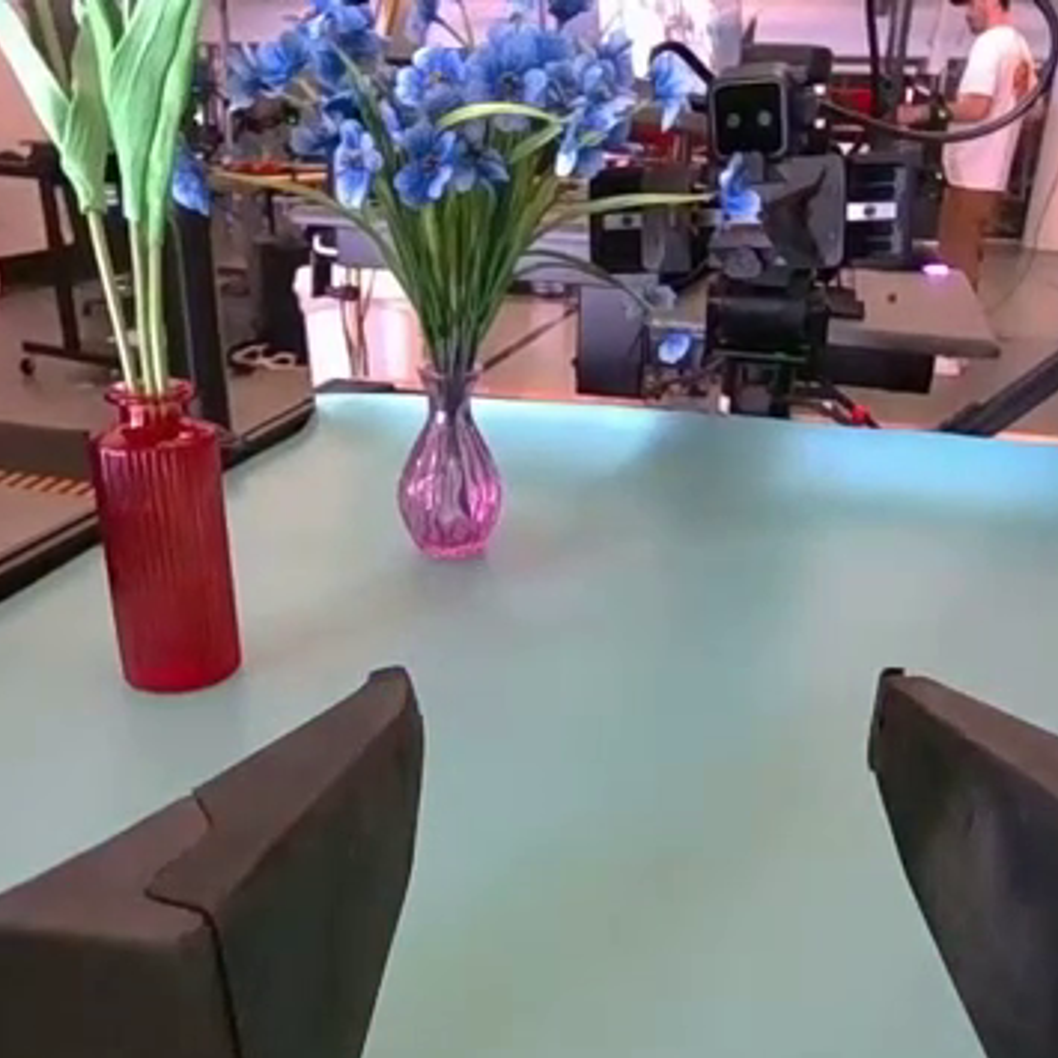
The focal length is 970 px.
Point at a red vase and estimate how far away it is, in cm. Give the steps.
Pixel: (159, 448)
Endpoints: (150, 397), (180, 691)
Apparent size = √((180 - 150)² + (691 - 397)²) = 296 px
Real size ≈ 13.1 cm
Distance from the camera = focal length · real size / apparent size = 970 · 13.1 / 296 = 42.9 cm
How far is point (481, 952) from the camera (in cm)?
30.2
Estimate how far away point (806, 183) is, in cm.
54.2
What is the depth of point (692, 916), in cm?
31.8
